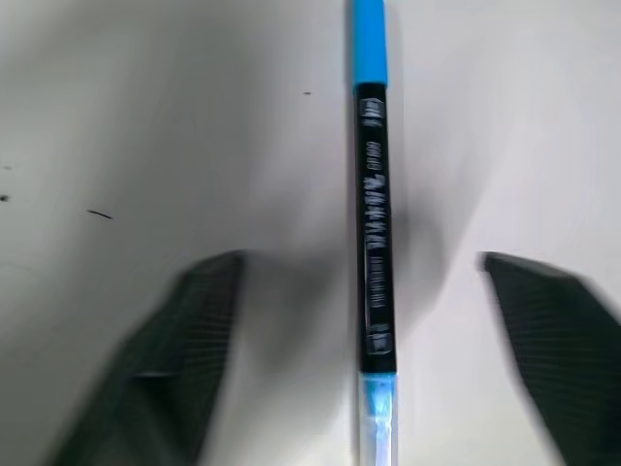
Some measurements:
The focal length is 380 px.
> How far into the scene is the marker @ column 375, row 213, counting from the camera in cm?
around 11.0 centimeters
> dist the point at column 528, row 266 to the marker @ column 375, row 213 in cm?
around 4.2 centimeters
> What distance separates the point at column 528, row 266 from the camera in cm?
around 8.2 centimeters
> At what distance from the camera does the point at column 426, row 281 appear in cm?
around 12.0 centimeters
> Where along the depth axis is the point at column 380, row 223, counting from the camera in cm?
around 10.9 centimeters
